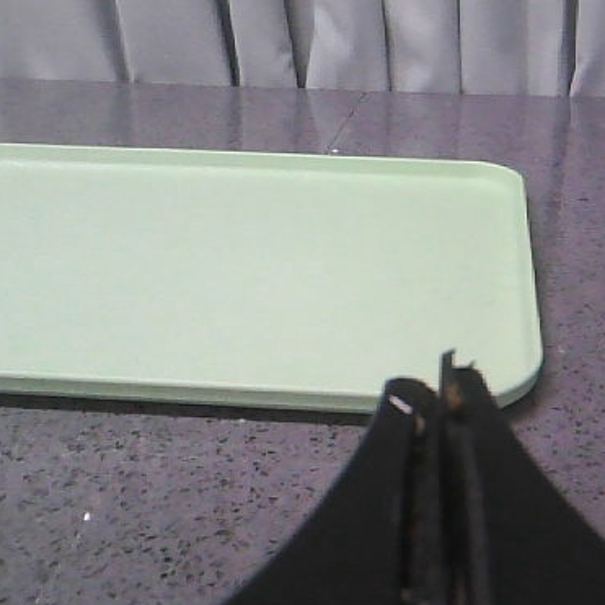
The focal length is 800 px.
Tell me the distance between the camera and the light-green tray @ [216, 268].
Answer:
38.9 centimetres.
Side offset from my fingertips to the light-green tray @ [216, 268]?
Answer:
10.4 centimetres left.
